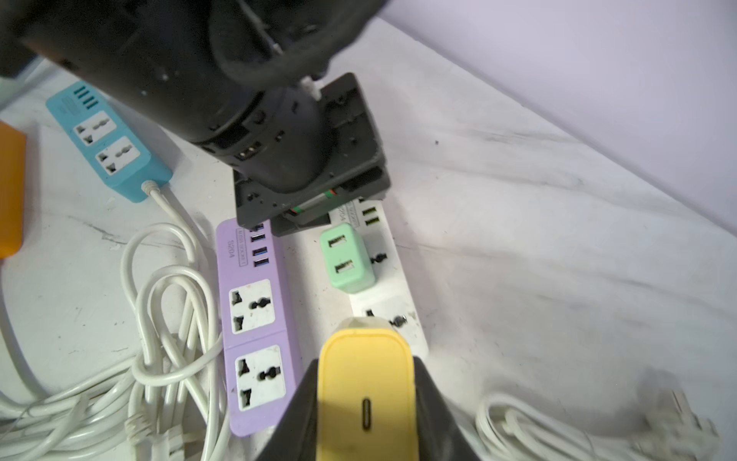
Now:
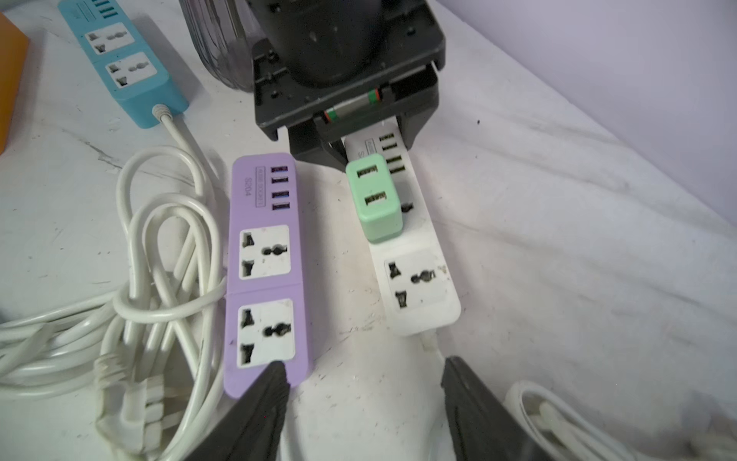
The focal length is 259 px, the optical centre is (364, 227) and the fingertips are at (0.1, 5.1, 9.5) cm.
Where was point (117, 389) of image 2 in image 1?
[146, 444]
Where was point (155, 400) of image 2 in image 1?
[177, 448]
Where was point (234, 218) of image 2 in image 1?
[222, 277]
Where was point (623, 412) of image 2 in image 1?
[582, 399]
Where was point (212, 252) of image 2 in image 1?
[208, 312]
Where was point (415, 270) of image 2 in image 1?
[389, 316]
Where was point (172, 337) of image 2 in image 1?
[185, 390]
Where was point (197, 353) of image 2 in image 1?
[206, 402]
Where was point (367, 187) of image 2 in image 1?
[336, 256]
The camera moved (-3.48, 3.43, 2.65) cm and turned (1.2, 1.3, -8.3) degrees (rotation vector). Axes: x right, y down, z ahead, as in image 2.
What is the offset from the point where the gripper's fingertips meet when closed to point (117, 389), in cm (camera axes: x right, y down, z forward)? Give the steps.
Same point in image 1: (146, 444)
Lens distortion: small, but non-square pixels can throw off triangulation
Depth by eye ≈ 14.9 cm
Right of the camera ≈ -14.2 cm
Down from the camera ≈ 8.8 cm
From the fingertips = (right, down, depth) - fingertips = (-14.2, 8.8, 14.9) - (0.1, 5.1, 9.5) = (-14.3, 3.7, 5.4) cm
If I closed now, would that point be between the fingertips? no
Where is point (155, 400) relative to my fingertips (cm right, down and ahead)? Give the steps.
Same point in image 1: (177, 448)
Lens distortion: small, but non-square pixels can throw off triangulation
Depth by eye ≈ 14.8 cm
Right of the camera ≈ -12.0 cm
Down from the camera ≈ 9.2 cm
From the fingertips = (right, down, depth) - fingertips = (-12.0, 9.2, 14.8) - (0.1, 5.1, 9.5) = (-12.1, 4.1, 5.3) cm
If I closed now, would that point be between the fingertips? no
